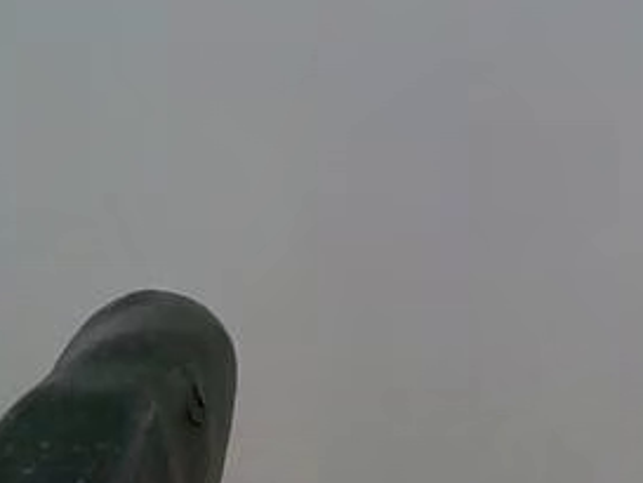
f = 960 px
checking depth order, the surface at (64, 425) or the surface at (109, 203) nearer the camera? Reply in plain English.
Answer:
Closer: the surface at (64, 425)
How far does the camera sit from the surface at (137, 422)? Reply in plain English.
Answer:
I'd estimate 73 millimeters.
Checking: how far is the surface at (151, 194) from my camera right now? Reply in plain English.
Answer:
Maybe 246 millimeters.
